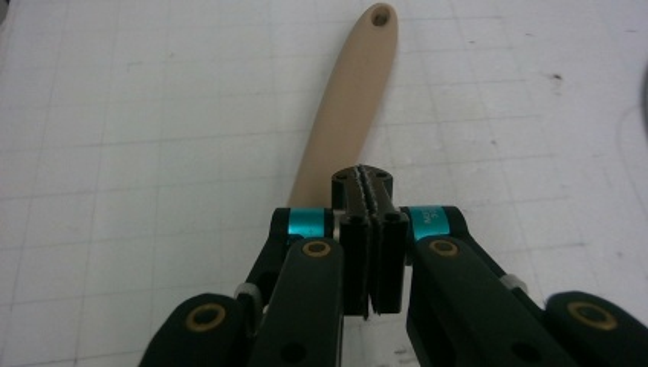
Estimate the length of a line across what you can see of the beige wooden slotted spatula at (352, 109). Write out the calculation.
Actual span ~ 2.2 cm
Opposite edges: (323, 99), (372, 117)
Apparent span = sqrt((372 - 323)**2 + (117 - 99)**2) = 52 px
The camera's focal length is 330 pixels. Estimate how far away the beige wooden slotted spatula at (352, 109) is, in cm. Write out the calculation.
Distance = focal length * actual span / apparent span = 330 * 2.2 / 52 = 14.0 cm
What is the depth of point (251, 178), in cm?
13.3
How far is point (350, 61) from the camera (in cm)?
14.6
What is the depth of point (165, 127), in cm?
13.8
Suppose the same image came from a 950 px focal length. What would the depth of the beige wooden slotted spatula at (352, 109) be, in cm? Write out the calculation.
Distance = focal length * actual span / apparent span = 950 * 2.2 / 52 = 40.2 cm
